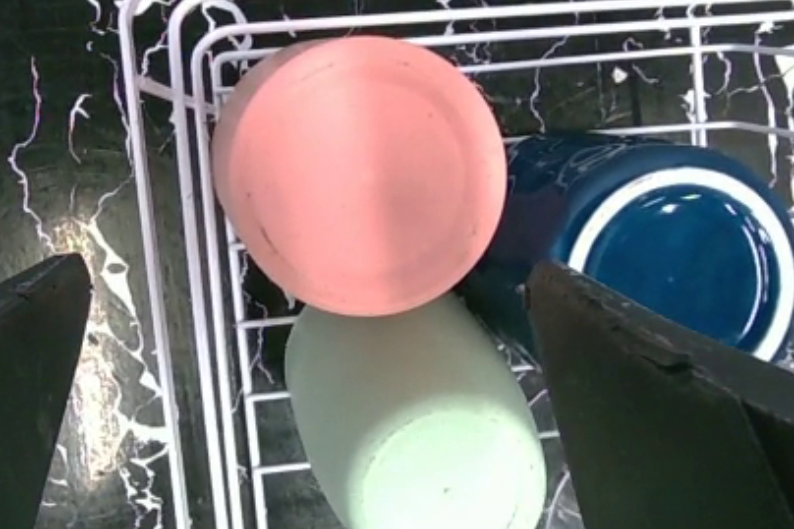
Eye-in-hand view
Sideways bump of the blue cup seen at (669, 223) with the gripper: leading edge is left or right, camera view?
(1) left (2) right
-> (2)
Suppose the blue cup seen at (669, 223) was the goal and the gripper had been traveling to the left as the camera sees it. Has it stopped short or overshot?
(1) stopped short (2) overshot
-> (2)
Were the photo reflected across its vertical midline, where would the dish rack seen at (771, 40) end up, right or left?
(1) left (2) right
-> (1)
